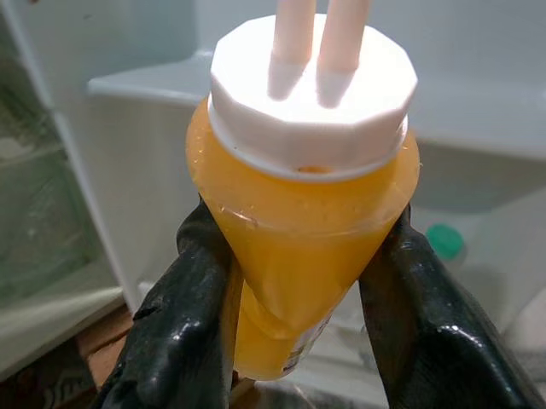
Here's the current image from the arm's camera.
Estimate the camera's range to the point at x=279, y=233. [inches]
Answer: approximately 2.3 in
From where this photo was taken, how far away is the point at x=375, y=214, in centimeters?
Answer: approximately 6.2 cm
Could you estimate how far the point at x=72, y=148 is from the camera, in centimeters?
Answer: approximately 25.3 cm
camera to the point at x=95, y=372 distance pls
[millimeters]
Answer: approximately 504 mm
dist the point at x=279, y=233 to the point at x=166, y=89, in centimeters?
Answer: approximately 19.2 cm
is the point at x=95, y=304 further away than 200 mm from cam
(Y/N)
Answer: Y
